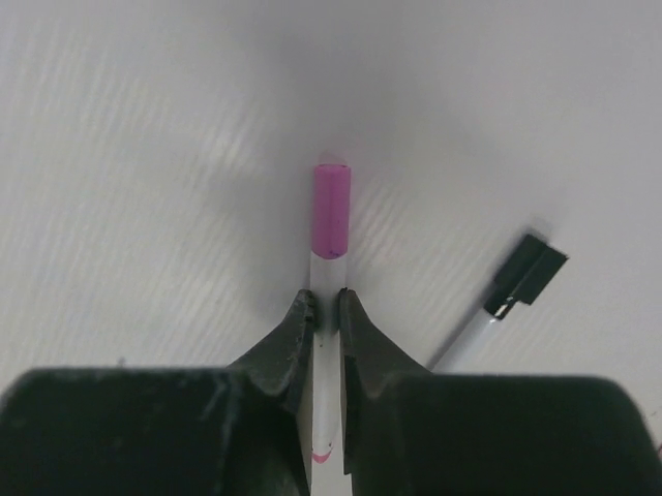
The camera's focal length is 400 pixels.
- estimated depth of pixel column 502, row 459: 30 millimetres.
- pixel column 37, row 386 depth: 34 millimetres.
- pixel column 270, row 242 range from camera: 142 millimetres.
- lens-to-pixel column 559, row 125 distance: 137 millimetres.
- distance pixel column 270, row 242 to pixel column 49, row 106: 79 millimetres.
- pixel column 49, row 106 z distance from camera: 120 millimetres.
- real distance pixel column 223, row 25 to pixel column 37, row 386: 115 millimetres.
